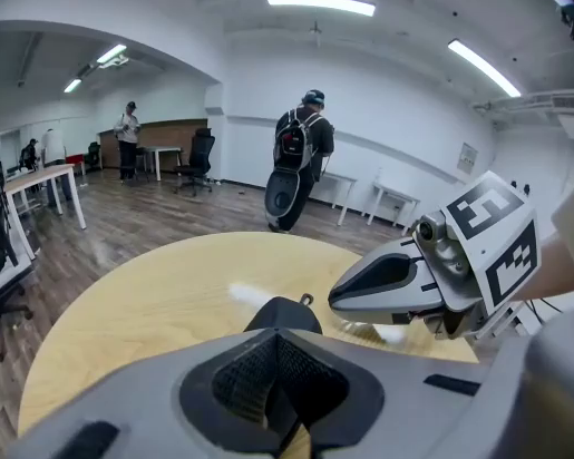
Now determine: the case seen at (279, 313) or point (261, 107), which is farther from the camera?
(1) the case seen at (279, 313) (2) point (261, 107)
(2) point (261, 107)
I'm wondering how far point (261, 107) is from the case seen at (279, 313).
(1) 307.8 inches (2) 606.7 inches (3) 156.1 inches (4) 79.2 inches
(3) 156.1 inches
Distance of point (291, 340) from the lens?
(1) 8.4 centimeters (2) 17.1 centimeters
(1) 8.4 centimeters
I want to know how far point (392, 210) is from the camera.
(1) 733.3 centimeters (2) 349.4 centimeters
(2) 349.4 centimeters
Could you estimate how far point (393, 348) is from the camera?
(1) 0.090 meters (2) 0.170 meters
(2) 0.170 meters
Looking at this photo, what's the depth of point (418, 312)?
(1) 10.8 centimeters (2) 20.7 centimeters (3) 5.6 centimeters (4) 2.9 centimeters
(1) 10.8 centimeters
